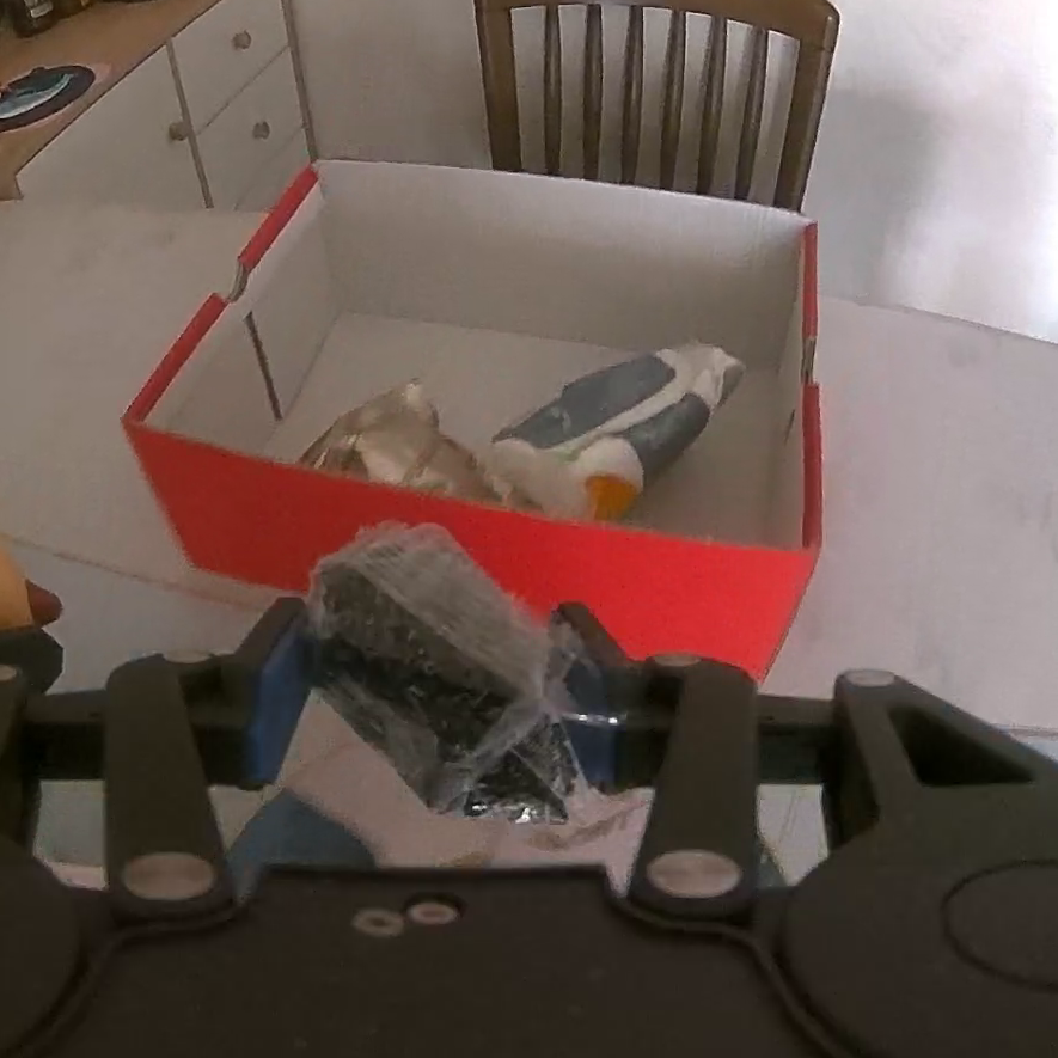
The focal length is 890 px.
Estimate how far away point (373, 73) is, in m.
1.240
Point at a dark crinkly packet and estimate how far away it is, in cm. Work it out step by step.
Location: (430, 660)
Opposite edges: (389, 759), (514, 600)
Apparent size = √((514 − 389)² + (759 − 600)²) = 202 px
Physical size ≈ 2.9 cm
Depth = focal length × physical size / apparent size = 890 × 2.9 / 202 = 12.8 cm
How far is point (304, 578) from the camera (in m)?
0.403
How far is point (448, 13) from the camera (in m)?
1.138
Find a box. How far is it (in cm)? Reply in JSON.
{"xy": [490, 288], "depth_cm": 51.5}
